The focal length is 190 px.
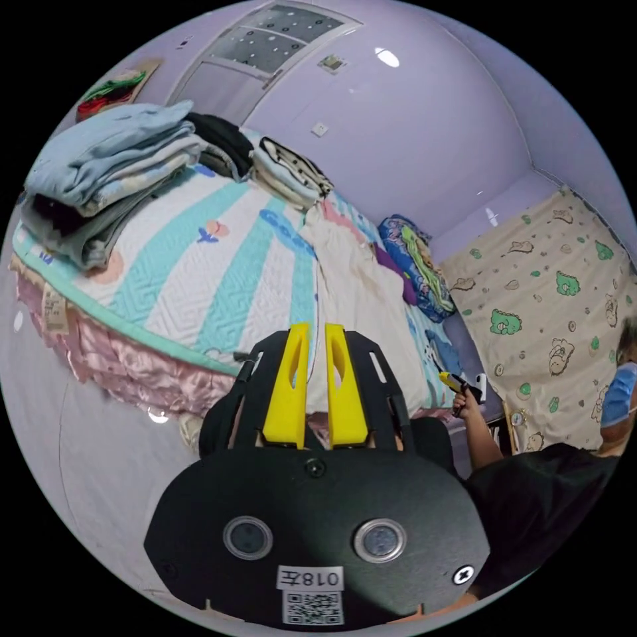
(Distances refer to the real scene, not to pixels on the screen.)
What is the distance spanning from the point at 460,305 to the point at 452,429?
1.268 meters

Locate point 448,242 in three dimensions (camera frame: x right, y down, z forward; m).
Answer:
(1.762, -1.122, 2.078)

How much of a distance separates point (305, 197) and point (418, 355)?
3.578 ft

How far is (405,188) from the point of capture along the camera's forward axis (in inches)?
70.24

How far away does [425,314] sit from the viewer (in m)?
1.747

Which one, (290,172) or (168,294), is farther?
(290,172)

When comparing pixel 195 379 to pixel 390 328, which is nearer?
pixel 195 379

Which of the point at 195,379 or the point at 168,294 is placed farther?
the point at 195,379

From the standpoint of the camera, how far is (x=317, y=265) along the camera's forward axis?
71.3 cm

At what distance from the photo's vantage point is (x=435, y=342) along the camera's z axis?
134.3 centimetres

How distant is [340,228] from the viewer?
1.018m

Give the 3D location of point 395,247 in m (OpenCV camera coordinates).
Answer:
(0.819, -0.844, 1.863)

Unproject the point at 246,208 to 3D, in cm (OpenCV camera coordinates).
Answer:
(-26.9, -41.7, 56.5)

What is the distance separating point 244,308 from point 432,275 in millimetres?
1829

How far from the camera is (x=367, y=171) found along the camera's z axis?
5.388 feet

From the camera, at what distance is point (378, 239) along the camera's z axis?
1926mm

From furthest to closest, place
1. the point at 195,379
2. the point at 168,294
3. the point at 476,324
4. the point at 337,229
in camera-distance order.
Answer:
the point at 476,324
the point at 337,229
the point at 195,379
the point at 168,294

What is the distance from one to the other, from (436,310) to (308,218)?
1599 millimetres

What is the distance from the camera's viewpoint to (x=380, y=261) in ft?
4.451

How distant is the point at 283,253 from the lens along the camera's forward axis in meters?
0.587

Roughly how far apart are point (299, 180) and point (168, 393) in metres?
1.006

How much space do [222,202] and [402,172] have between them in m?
2.191

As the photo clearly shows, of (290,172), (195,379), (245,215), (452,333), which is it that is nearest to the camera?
(195,379)
